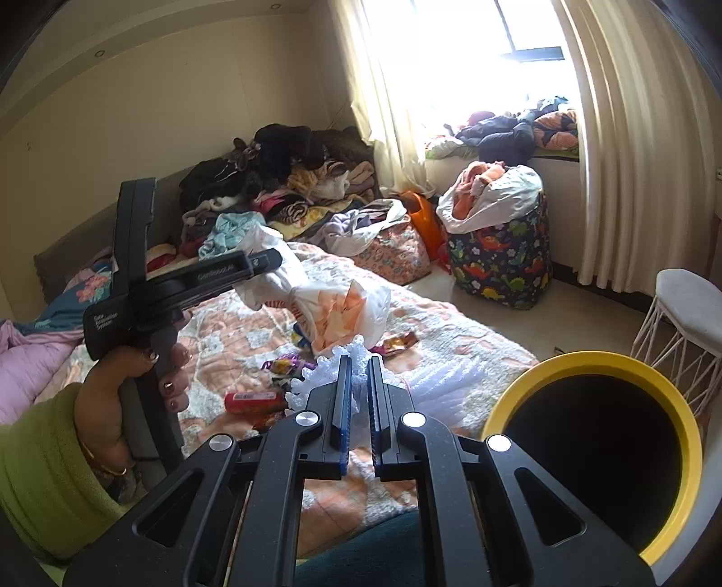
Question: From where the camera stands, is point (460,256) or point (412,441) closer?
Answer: point (412,441)

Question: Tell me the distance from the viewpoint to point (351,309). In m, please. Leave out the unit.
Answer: 0.20

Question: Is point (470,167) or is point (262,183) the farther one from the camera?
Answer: point (262,183)

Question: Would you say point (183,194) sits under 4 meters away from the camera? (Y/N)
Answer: Y.

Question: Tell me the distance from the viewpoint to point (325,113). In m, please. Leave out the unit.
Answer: 2.30

